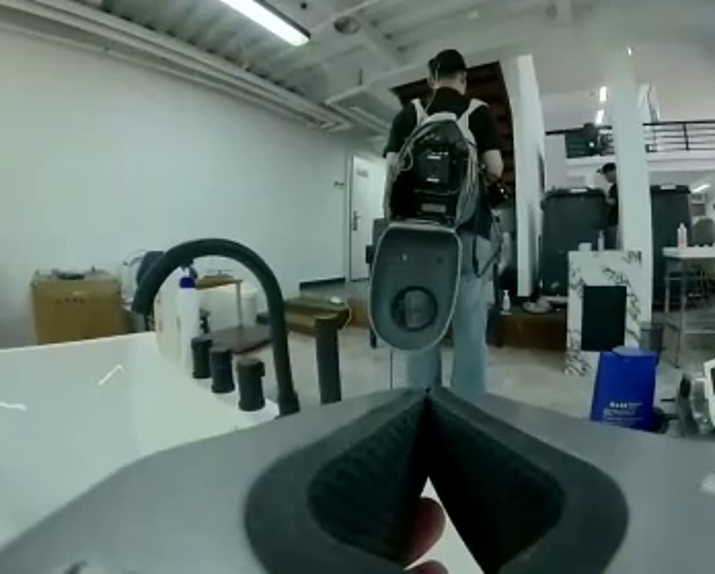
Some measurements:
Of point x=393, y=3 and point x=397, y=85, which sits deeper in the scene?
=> point x=397, y=85
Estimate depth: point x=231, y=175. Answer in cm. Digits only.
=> 327
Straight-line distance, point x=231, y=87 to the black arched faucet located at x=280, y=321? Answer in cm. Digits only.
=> 339
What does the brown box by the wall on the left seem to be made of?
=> It seems to be made of cardboard or wood.
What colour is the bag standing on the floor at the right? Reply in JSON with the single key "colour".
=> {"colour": "blue"}
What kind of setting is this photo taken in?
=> It is a large indoor room, like a workshop or studio, with white walls and an exposed ceiling.
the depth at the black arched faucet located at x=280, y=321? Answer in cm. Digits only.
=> 49
